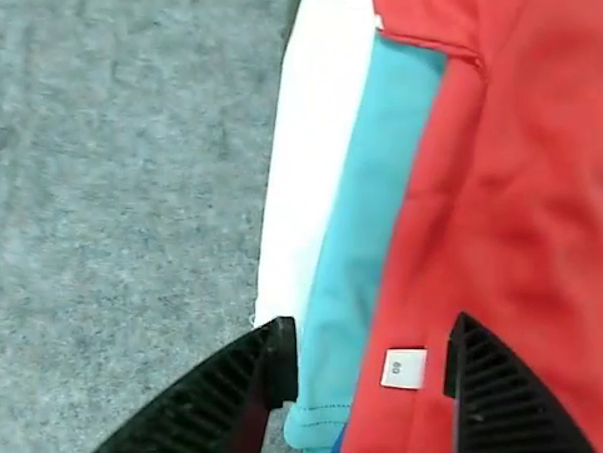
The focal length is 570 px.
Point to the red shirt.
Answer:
(532, 198)

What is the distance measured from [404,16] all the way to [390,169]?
0.06 metres

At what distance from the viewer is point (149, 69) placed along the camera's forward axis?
248mm

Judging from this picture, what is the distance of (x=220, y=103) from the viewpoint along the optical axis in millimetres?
249

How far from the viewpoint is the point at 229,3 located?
24.9 cm

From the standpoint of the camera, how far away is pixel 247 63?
24.9cm

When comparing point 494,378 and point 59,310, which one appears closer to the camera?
point 494,378

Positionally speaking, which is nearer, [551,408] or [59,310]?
[551,408]

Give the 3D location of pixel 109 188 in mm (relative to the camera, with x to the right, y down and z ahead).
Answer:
(-82, -16, 246)

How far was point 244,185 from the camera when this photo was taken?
0.25m

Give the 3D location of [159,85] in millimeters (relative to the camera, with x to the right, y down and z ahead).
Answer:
(-61, -60, 248)

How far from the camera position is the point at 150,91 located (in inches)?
9.76

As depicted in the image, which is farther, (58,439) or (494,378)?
(58,439)

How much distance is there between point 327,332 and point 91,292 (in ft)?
0.35

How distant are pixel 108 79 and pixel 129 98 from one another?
12 mm

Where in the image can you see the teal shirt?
[357, 223]

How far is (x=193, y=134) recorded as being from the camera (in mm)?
248

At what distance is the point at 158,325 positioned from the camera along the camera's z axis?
242 mm

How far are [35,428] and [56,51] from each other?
15.8 centimetres
